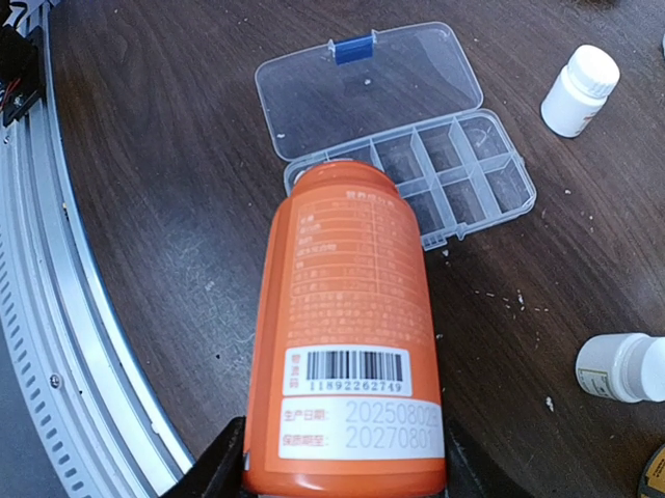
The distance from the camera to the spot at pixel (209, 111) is 22.4 cm.
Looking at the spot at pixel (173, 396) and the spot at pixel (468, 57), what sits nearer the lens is the spot at pixel (173, 396).
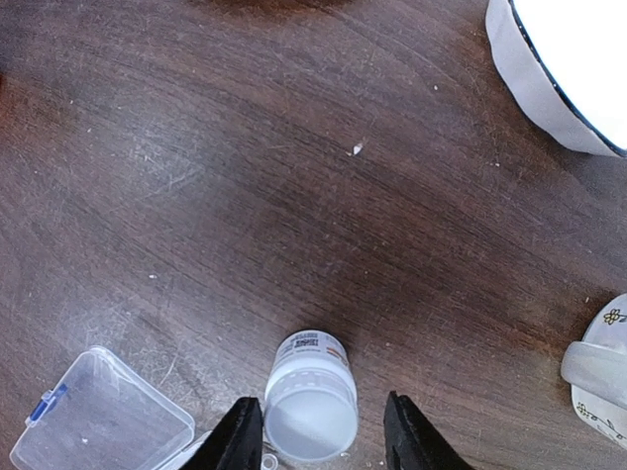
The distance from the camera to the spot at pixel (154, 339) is 14.7 cm.
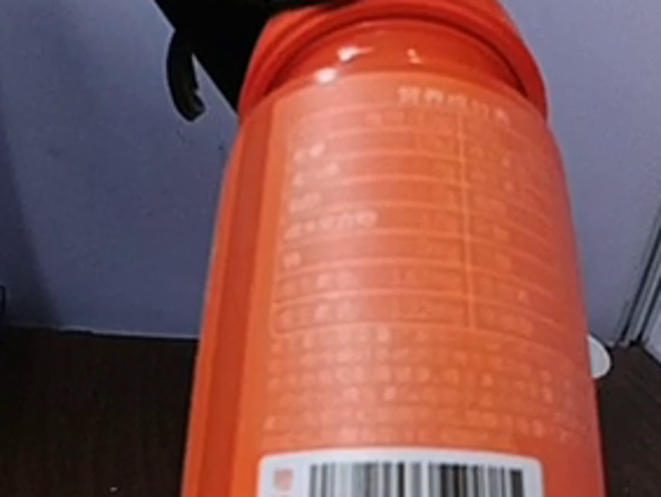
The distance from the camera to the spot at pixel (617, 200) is 86.6 cm.
